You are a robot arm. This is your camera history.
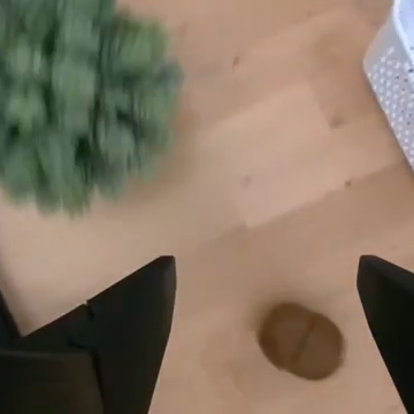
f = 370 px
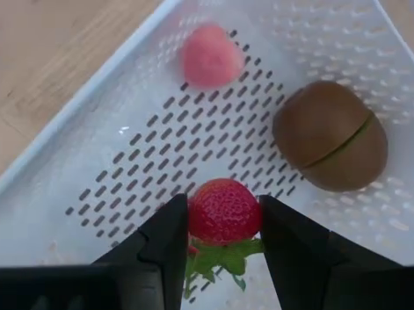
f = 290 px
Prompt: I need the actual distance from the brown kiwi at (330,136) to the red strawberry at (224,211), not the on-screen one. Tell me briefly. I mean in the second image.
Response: approx 3.2 inches

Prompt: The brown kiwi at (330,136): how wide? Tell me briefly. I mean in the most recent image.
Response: Just about 2.5 inches.

